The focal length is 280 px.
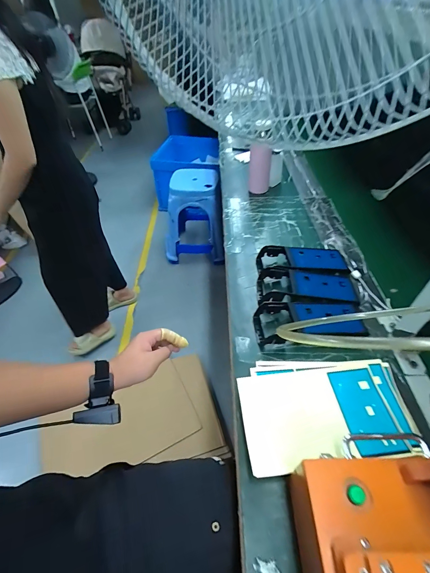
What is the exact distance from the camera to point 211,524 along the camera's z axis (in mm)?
413

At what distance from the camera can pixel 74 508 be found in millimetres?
370

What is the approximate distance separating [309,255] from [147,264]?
1429 mm

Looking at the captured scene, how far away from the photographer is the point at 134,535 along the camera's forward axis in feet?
1.28

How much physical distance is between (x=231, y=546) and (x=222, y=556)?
0.02 m

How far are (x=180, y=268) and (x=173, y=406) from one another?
969 mm

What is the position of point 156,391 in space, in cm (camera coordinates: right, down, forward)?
(-25.8, 45.9, 123.3)

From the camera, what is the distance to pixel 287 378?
0.48 m

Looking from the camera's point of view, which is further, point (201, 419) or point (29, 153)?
point (201, 419)

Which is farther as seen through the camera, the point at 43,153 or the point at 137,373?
the point at 43,153

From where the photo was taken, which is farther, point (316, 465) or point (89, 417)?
point (89, 417)

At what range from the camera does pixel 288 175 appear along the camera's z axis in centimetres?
108.4

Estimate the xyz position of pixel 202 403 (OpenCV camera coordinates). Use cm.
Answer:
(-5.2, 49.0, 117.6)

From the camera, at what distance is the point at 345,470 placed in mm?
307

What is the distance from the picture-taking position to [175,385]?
123.6cm

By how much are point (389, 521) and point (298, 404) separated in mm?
189

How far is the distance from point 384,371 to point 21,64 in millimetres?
1091

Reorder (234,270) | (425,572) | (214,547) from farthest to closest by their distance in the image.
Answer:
1. (234,270)
2. (214,547)
3. (425,572)

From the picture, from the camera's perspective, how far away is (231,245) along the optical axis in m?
0.80

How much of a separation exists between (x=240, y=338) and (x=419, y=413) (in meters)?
0.32

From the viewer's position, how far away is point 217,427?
1116 mm

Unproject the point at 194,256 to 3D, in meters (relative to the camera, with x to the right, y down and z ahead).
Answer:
(-0.136, -0.201, 1.872)

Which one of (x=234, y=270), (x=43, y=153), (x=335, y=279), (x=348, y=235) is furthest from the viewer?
(x=43, y=153)
